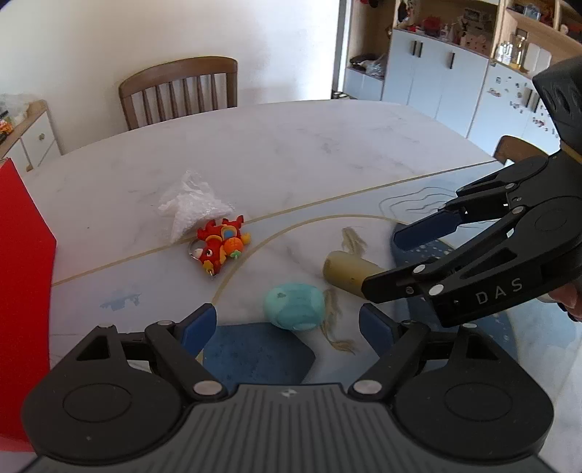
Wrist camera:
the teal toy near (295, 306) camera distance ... 158 mm.
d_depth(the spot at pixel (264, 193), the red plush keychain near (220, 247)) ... 68 mm.
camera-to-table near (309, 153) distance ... 327 mm.
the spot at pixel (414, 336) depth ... 85 mm.
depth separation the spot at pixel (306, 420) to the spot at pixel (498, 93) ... 1188 mm.
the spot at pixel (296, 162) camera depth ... 311 mm.
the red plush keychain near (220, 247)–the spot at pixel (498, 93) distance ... 2085 mm.
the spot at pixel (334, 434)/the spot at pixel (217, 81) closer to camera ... The spot at pixel (334, 434).
